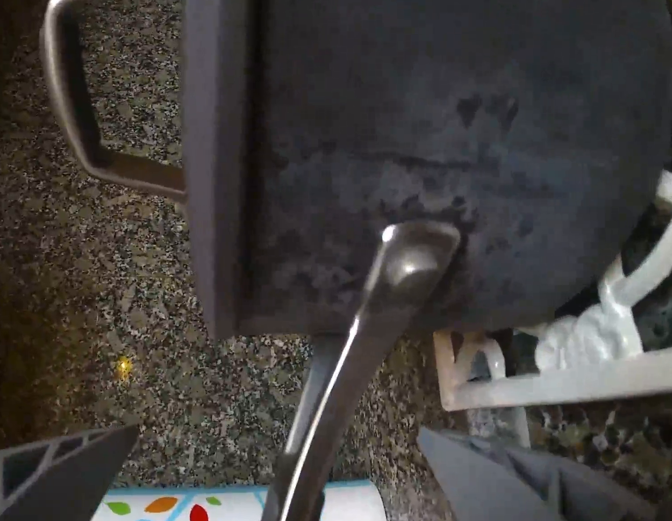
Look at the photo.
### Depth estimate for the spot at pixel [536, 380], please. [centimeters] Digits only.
14.3

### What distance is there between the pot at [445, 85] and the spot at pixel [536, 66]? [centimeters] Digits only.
1.8

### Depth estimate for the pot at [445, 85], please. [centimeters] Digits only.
7.4

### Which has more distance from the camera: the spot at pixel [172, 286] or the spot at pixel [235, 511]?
spot at pixel [172, 286]

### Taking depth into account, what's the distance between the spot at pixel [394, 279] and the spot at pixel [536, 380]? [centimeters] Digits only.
8.5

